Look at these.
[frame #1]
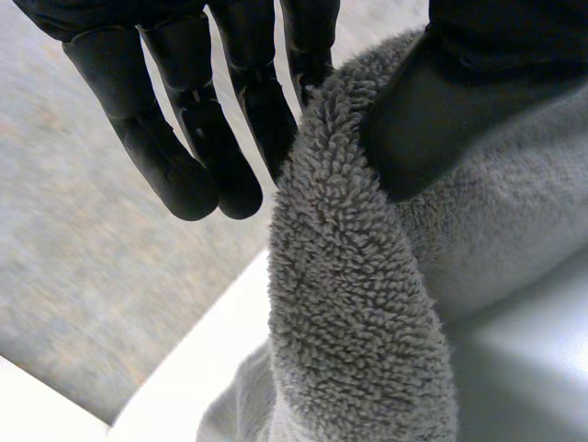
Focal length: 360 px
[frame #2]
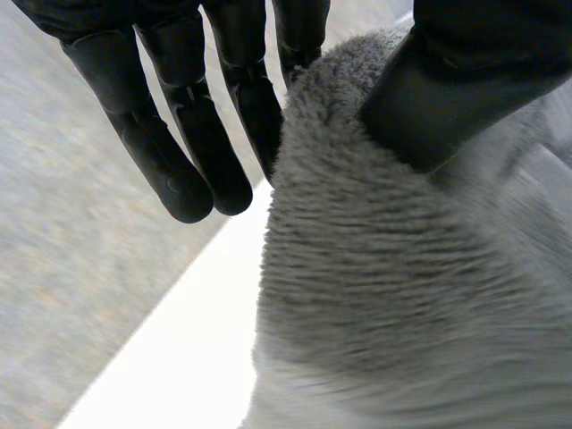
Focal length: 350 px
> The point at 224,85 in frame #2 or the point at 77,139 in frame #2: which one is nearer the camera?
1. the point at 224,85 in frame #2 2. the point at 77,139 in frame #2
2
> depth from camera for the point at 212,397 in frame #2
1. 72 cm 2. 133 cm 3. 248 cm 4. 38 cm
4
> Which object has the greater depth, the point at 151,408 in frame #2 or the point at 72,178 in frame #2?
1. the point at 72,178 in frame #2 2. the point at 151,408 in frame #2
1
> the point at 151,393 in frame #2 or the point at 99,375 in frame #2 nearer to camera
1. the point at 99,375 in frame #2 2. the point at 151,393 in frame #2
2
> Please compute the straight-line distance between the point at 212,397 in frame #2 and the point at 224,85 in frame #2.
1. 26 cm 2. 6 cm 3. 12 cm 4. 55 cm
4
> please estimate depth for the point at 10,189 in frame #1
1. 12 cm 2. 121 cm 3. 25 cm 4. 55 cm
4
